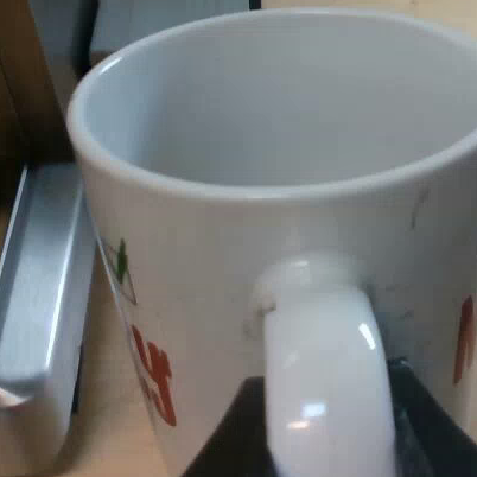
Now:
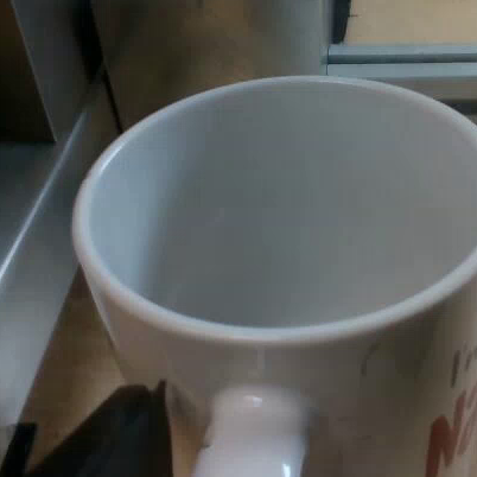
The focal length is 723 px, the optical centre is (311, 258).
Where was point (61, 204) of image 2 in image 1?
[89, 204]
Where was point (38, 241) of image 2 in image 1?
[83, 233]
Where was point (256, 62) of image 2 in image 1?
hidden
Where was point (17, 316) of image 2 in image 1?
[80, 283]
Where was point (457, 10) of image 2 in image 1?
[346, 5]
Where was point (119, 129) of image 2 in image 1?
hidden
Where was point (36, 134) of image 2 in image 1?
[64, 155]
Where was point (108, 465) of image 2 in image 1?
on the gripper
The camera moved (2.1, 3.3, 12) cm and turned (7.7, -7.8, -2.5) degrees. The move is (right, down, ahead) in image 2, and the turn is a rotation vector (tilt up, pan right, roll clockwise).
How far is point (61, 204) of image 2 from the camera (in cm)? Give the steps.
Same point in image 1: (89, 204)
Lens distortion: small
Corrected for the turn = (89, 204) rotated by (-7.7, 7.8, 2.5) degrees = (194, 294)
Shift in x = 194 - 61 = 133 px
Pixels from centre = 194 - 311 = -117 px
Depth = (focal length · move right - pixels from centre · move ahead) / shift = (723 · 2.1 - (-117) · 12) / 133 = (1518.3 - (-1404)) / 133 = 2922.3 / 133 = 22.0 cm
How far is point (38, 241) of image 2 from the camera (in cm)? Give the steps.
Same point in image 1: (83, 233)
Lens distortion: small
Corrected for the turn = (83, 233) rotated by (-7.7, 7.8, 2.5) degrees = (186, 322)
Shift in x = 186 - 38 = 148 px
Pixels from centre = 186 - 311 = -125 px
Depth = (focal length · move right - pixels from centre · move ahead) / shift = (723 · 2.1 - (-125) · 12) / 148 = (1518.3 - (-1500)) / 148 = 3018.3 / 148 = 20.4 cm
